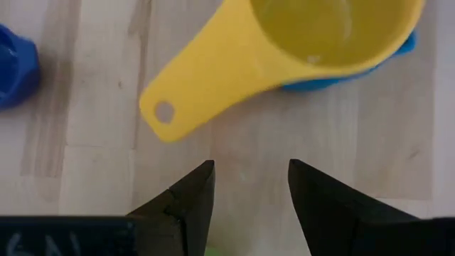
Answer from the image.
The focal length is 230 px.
Move the end effector until it points at the yellow measuring cup located at (225, 70) — how far in each direction, sideways and vertical? No need to be exact. Left: 12mm; up: 45mm
Quick one: depth of the yellow measuring cup located at (225, 70)? No need to be exact. Roughly 97mm
Fingertips to the small dark-blue cup located at (19, 64), what's the distance? No need to be exact. Roughly 139mm
